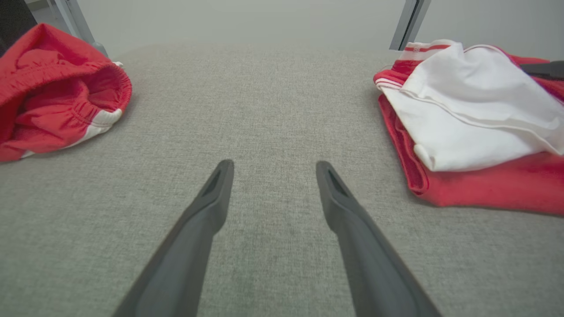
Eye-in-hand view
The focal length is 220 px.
How far are the surface at (87, 153) and the shorts seen at (52, 88) from each other (cm)? A rough figure will do. 7
Between the surface at (253, 247) and the jersey seen at (476, 123), which is nearer the lens? surface at (253, 247)
Please tell me the depth of the shorts seen at (52, 88) as seen from the camera. In cm, please. A rough figure will do. 18
